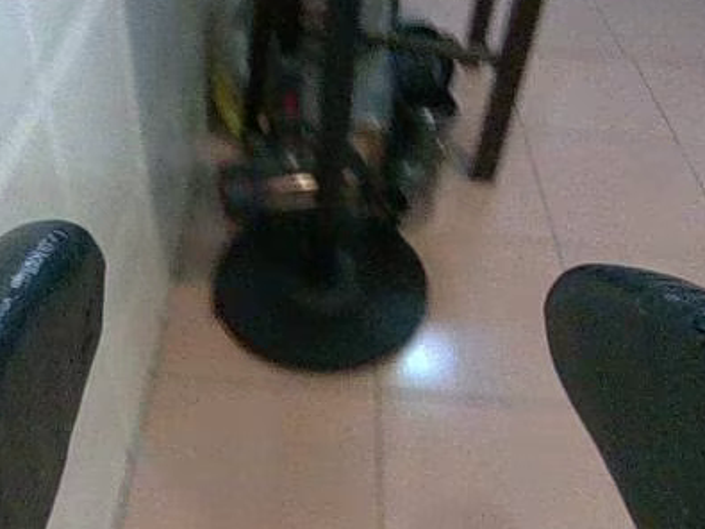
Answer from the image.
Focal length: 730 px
Prompt: hey which is further back, the spot at (x=282, y=133) or the spot at (x=572, y=276)
A) the spot at (x=572, y=276) B) the spot at (x=282, y=133)
Response: B

Prompt: Between the spot at (x=199, y=79) and the spot at (x=50, y=118), which is at greater depth?
A) the spot at (x=50, y=118) B) the spot at (x=199, y=79)
Response: B

Prompt: How far apart are the spot at (x=54, y=295) and the spot at (x=91, y=342) in real space, point to point?
A) 2.0 centimetres B) 3.4 centimetres C) 5.8 centimetres
Response: A

Prompt: At what distance from the camera does the spot at (x=54, y=295) appear?
A) 8.0 centimetres B) 11.5 centimetres C) 5.5 centimetres
Response: A

Prompt: Check whether the spot at (x=256, y=186) lies at a greater depth than the spot at (x=91, y=342).
A) Yes B) No
Response: A

Prompt: What is the Euclidean distance between the spot at (x=282, y=133) and the spot at (x=199, y=79)?
A) 14.2 centimetres B) 7.3 centimetres
Response: A

Prompt: Between the spot at (x=572, y=276) and the spot at (x=256, y=186), how far is it?
A) 48.5 centimetres B) 91.8 centimetres C) 329.5 centimetres D) 174.0 centimetres
Response: B

